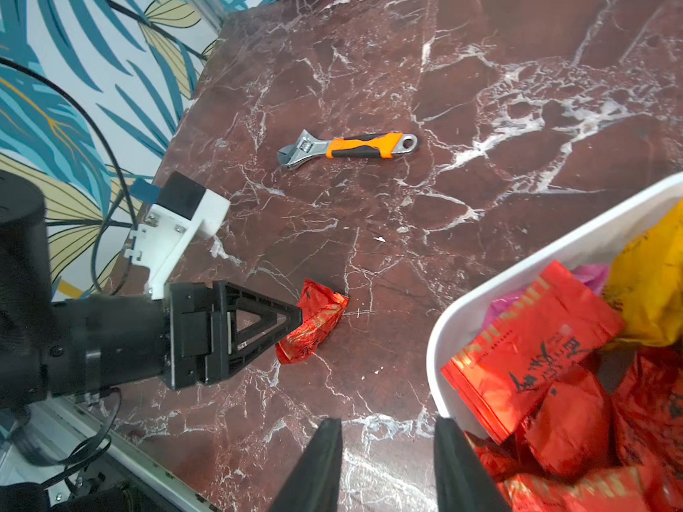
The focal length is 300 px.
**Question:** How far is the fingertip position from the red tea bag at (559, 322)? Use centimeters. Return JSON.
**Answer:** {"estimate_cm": 15.0}

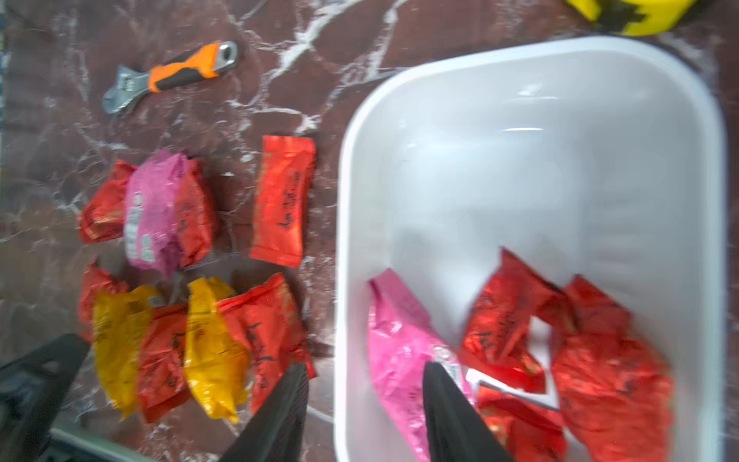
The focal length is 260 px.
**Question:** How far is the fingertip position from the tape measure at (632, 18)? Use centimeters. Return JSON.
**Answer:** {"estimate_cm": 22.7}

